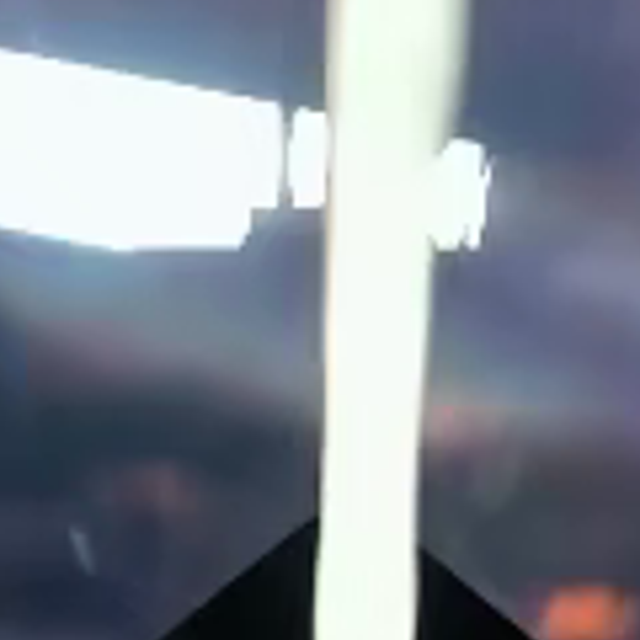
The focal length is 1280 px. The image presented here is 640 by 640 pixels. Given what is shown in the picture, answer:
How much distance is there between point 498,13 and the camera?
264mm

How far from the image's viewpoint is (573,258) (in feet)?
0.91

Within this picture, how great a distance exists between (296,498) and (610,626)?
7.9cm

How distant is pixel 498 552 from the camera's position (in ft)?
0.96

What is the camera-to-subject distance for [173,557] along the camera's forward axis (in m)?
0.30

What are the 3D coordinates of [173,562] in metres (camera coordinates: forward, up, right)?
(0.297, -0.056, -0.034)

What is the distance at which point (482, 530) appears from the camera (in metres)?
0.29

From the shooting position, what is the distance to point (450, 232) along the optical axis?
27.6 centimetres

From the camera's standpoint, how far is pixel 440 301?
28.0 centimetres

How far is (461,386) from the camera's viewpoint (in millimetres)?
284

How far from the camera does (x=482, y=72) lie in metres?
0.27

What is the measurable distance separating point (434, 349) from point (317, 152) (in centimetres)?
5.1

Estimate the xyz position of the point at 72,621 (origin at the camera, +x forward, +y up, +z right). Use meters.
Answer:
(0.301, -0.071, -0.058)

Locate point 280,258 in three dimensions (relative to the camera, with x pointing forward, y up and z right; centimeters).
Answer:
(27.7, 1.3, -0.9)
